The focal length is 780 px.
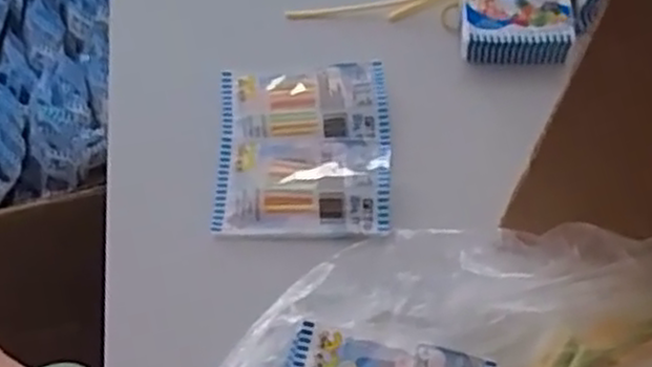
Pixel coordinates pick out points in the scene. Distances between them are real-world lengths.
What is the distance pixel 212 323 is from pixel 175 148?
12.9 cm

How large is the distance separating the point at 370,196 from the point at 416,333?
0.088 metres

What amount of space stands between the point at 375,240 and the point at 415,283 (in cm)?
3.5

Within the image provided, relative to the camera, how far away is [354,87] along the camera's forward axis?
500 mm

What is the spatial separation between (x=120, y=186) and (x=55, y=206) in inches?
2.73

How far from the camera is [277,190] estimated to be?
18.38 inches

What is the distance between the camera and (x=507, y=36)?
19.42 inches

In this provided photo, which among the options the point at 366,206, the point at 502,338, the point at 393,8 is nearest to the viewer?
the point at 502,338

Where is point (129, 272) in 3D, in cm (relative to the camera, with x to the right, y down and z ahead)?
(-13.7, 6.2, 55.1)

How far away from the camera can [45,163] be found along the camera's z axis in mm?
601

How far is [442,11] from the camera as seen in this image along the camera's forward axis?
0.531m

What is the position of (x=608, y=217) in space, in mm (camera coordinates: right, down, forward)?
(126, 15, 345)

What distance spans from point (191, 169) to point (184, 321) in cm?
10.9

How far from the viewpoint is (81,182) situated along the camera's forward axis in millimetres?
608

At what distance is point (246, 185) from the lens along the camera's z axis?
47.2 centimetres

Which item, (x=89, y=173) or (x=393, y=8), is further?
(x=89, y=173)

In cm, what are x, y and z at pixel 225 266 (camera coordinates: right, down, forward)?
(-7.3, 6.1, 57.1)

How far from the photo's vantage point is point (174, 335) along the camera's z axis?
0.560 meters

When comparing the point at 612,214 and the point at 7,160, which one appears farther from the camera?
the point at 7,160

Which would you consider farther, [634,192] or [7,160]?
[7,160]

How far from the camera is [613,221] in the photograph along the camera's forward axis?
1.133ft

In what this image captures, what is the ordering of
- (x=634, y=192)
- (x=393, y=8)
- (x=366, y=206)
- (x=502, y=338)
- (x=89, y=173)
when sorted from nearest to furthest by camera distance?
(x=634, y=192)
(x=502, y=338)
(x=366, y=206)
(x=393, y=8)
(x=89, y=173)

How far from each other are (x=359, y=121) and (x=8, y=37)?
349 mm
